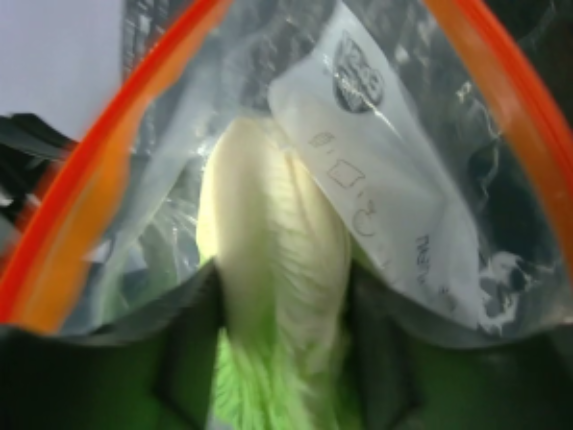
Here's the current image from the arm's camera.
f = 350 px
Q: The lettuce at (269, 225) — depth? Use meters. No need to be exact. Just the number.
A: 0.13
